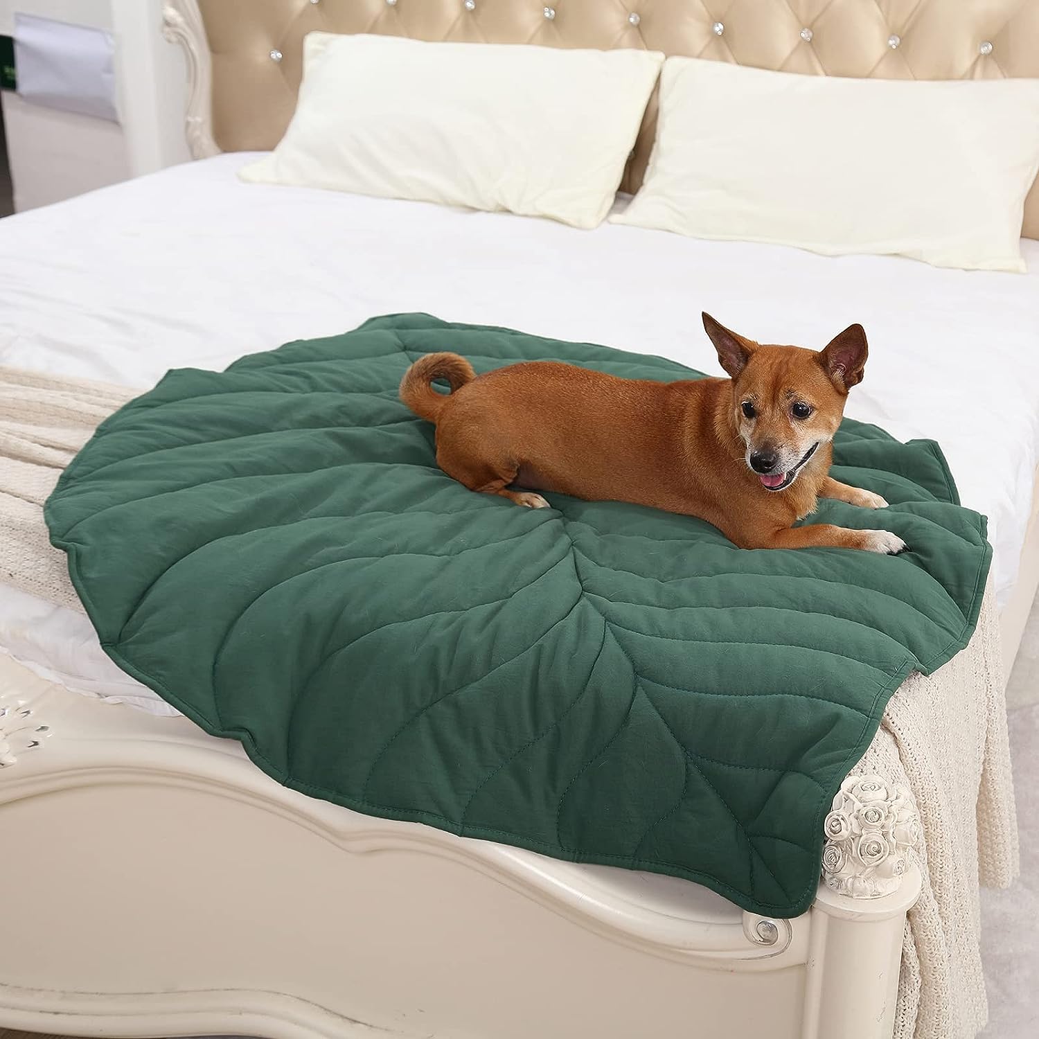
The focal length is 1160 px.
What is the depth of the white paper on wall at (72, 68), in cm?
331.6
